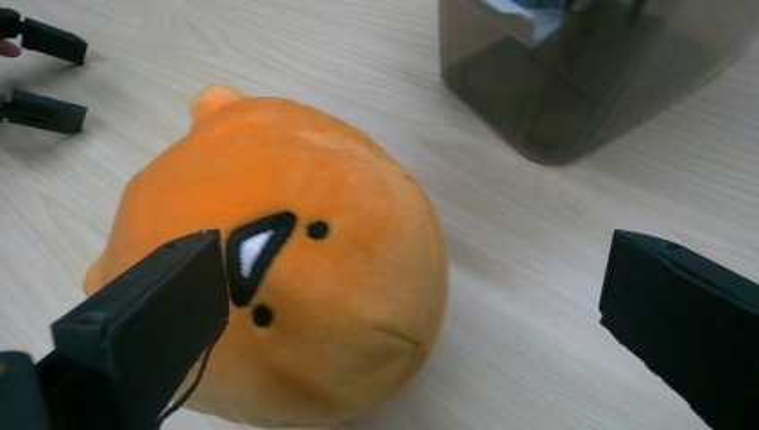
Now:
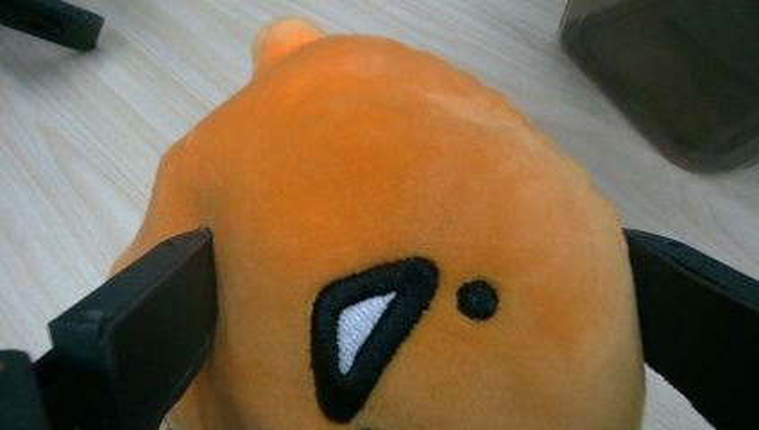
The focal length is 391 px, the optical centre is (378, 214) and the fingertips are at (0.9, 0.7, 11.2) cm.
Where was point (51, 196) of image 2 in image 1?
[48, 245]
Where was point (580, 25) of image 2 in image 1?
[458, 66]
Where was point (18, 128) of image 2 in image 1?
[22, 197]
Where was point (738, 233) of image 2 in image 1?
[580, 206]
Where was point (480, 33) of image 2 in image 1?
[381, 81]
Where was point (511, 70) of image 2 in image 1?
[404, 106]
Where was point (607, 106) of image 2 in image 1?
[481, 125]
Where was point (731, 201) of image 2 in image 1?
[576, 184]
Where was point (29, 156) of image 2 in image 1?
[31, 217]
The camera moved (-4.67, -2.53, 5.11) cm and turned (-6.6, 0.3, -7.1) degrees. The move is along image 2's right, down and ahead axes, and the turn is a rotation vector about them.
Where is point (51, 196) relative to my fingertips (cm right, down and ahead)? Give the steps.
Same point in image 1: (48, 245)
Lens distortion: small
Corrected for the turn = (48, 245) rotated by (6.6, -0.3, 7.1) degrees = (45, 159)
Shift in y = 159 − 196 = -37 px
Pixels from centre = 159 − 214 = -55 px
Depth = (focal length × move down − pixels from centre × move ahead) / shift = (391 × (-2.53) − (-55) × 5.11) / (-37) = (-989.23 − (-281.05)) / (-37) = -708.18 / (-37) = 19.1 cm
Right of the camera ≈ -16.2 cm
Down from the camera ≈ -0.9 cm
From the fingertips = (right, down, depth) − fingertips = (-16.2, -0.9, 19.1) − (0.9, 0.7, 11.2) = (-17.1, -1.6, 7.9) cm
Would the fingertips close on that exact spot? no
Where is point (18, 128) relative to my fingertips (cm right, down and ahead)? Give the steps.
Same point in image 1: (22, 197)
Lens distortion: small
Corrected for the turn = (22, 197) rotated by (6.6, -0.3, 7.1) degrees = (19, 106)
Shift in y = 106 − 128 = -22 px
Pixels from centre = 106 − 214 = -108 px
Depth = (focal length × move down − pixels from centre × move ahead) / shift = (391 × (-2.53) − (-108) × 5.11) / (-22) = (-989.23 − (-551.88)) / (-22) = -437.35 / (-22) = 19.9 cm
Right of the camera ≈ -18.5 cm
Down from the camera ≈ -4.4 cm
From the fingertips = (right, down, depth) − fingertips = (-18.5, -4.4, 19.9) − (0.9, 0.7, 11.2) = (-19.4, -5.1, 8.7) cm
Would the fingertips close on that exact spot? no
